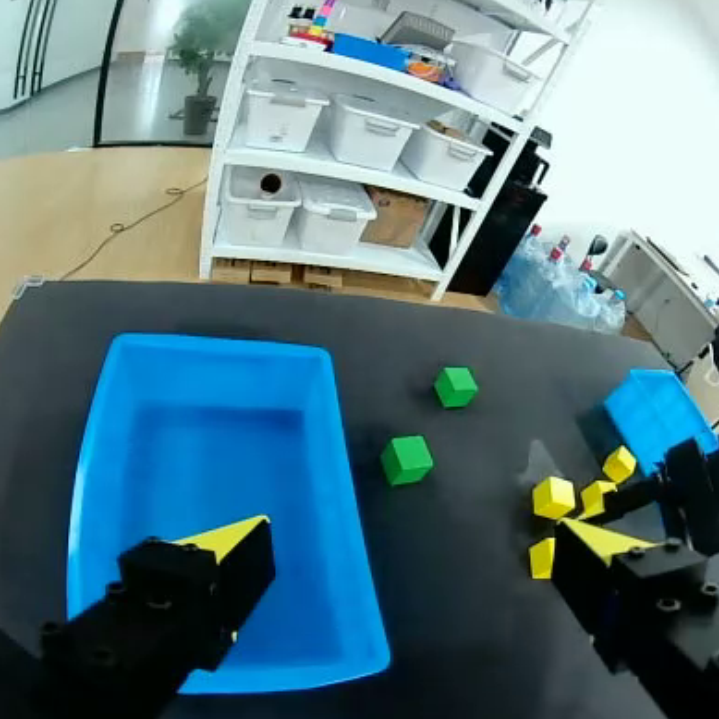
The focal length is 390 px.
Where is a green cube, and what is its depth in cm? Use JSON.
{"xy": [407, 461], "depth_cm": 31.2}
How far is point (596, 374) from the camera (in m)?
0.598
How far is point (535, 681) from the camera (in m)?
0.238
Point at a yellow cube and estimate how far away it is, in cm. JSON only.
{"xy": [555, 492], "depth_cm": 34.5}
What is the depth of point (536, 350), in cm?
56.2
